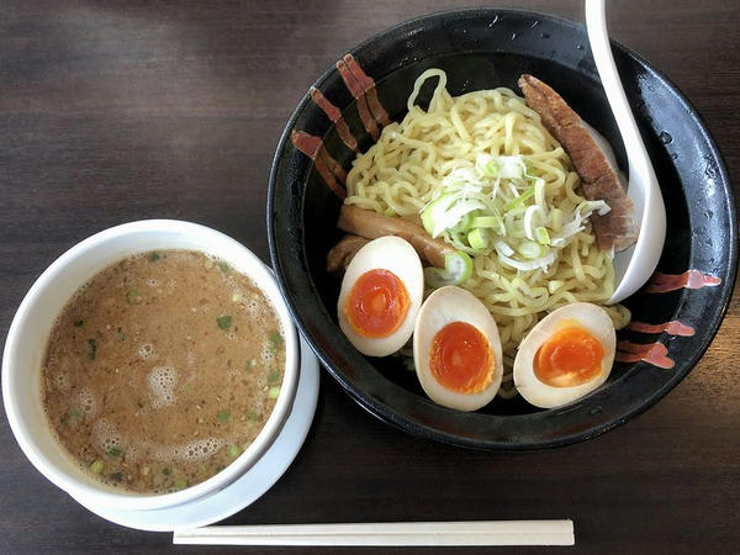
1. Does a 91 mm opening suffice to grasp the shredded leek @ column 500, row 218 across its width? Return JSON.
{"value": true}
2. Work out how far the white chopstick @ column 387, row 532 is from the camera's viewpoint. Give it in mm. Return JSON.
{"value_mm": 500}
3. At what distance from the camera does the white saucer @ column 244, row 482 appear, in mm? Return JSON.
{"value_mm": 501}
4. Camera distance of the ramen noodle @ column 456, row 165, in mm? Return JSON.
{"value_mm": 547}
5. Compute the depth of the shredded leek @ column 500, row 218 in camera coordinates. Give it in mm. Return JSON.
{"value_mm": 516}
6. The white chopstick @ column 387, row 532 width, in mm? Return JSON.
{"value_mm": 9}
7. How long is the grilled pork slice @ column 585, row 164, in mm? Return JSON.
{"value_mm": 103}
